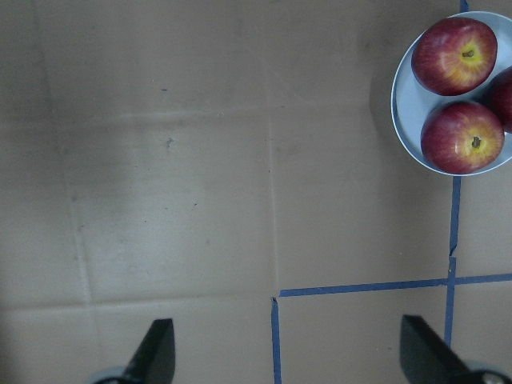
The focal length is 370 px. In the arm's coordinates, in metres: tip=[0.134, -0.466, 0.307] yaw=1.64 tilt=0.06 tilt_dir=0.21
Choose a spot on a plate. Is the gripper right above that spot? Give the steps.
Plate: pixel (413, 102)
Going straight down, the gripper lands at: (266, 202)
Gap right in the image ≈ 0.175 m
Gap up in the image ≈ 0.119 m
Image right, in the arm's axes = (cos(yaw), sin(yaw)) = (cos(1.64), sin(1.64)) = (-0.069, 0.998)
Image up, in the arm's axes = (-sin(yaw), cos(yaw)) = (-0.998, -0.069)
Move = gap right × image right + gap up × image up = 0.175 × (-0.069, 0.998) + 0.119 × (-0.998, -0.069) = (-0.131, 0.166) m
Goal = tip + move = (0.134, -0.466) + (-0.131, 0.166) = (0.003, -0.300) m
Length of the move = √((-0.131)² + 0.166²) = 0.211 m
Lined up (within 0.02 m)? 0.211 ≥ 0.02, so no
